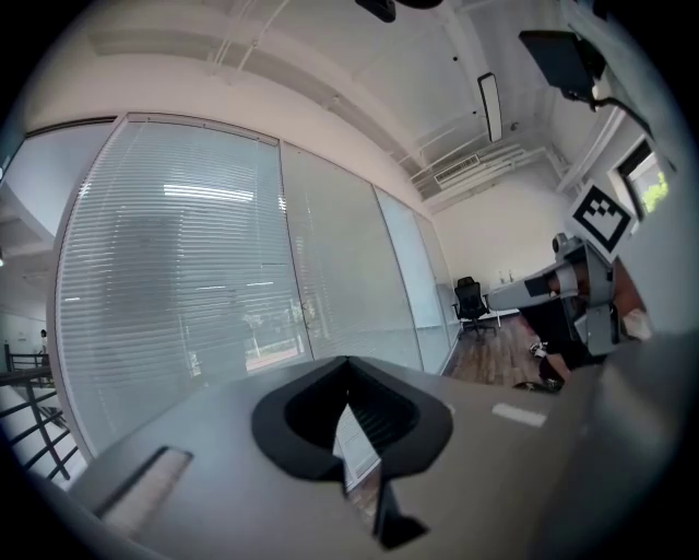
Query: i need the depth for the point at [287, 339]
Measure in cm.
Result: 62.5
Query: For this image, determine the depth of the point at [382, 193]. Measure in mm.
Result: 1670
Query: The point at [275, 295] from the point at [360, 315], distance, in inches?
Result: 19.6
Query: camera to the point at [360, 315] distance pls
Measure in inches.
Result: 37.0
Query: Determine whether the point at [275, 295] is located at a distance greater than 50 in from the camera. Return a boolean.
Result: false
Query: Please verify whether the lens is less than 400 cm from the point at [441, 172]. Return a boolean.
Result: true
